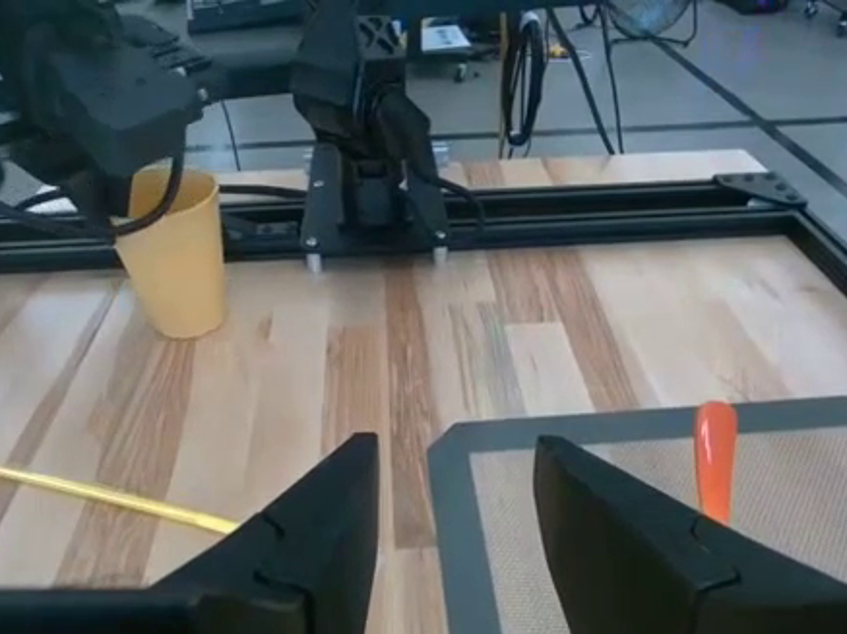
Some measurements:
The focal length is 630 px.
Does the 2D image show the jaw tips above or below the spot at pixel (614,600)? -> Above.
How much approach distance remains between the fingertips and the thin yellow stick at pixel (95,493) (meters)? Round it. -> ~0.21 meters.
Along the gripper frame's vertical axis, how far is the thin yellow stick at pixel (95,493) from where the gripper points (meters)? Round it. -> Down: 0.15 meters.
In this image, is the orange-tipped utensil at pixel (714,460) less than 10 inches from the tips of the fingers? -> Yep.
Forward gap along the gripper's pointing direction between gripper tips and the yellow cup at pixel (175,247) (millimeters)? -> ~316 millimeters.
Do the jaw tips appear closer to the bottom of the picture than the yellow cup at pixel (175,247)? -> Yep.
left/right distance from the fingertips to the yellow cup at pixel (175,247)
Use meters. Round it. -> Left: 0.16 meters.
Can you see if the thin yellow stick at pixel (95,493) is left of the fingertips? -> Yep.
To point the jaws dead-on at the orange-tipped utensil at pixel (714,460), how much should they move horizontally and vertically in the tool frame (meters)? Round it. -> Right: 0.11 meters, down: 0.07 meters.
